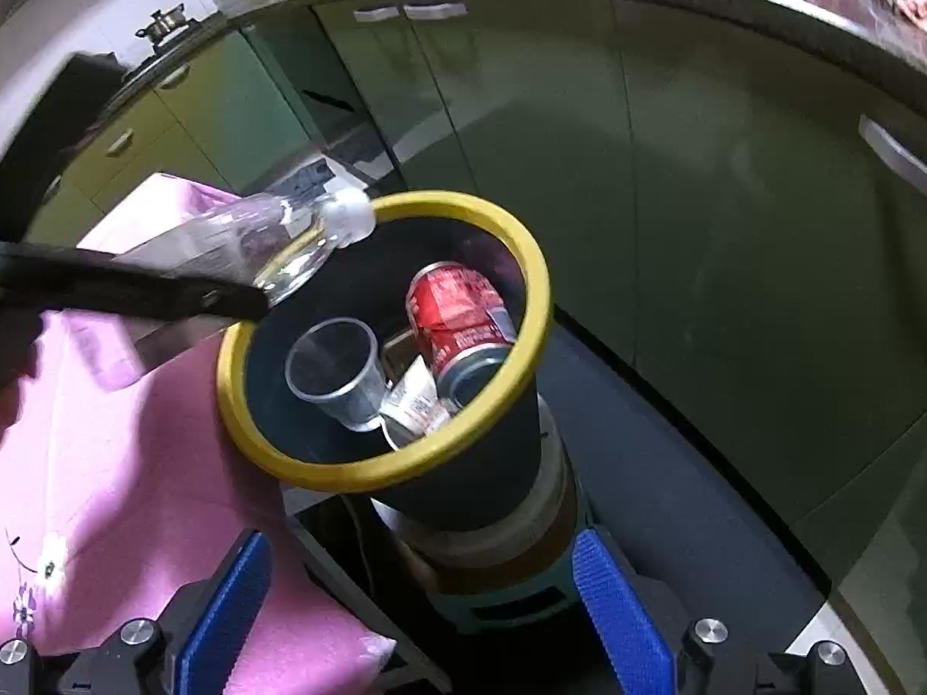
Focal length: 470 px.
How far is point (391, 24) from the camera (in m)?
0.577
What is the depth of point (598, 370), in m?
0.918
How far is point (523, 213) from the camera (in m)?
0.762
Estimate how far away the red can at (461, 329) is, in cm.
32.7
